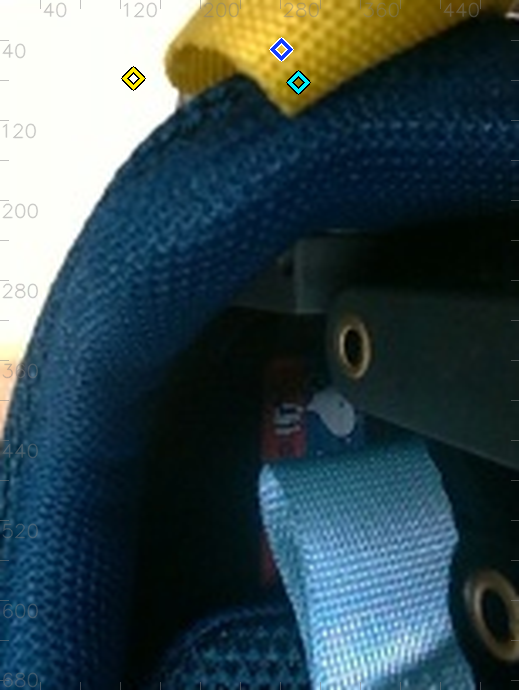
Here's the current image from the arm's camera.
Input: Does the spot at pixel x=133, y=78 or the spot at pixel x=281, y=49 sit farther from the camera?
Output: the spot at pixel x=133, y=78
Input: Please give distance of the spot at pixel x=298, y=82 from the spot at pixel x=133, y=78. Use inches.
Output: 7.0 in
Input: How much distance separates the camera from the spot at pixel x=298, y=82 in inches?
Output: 2.5 in
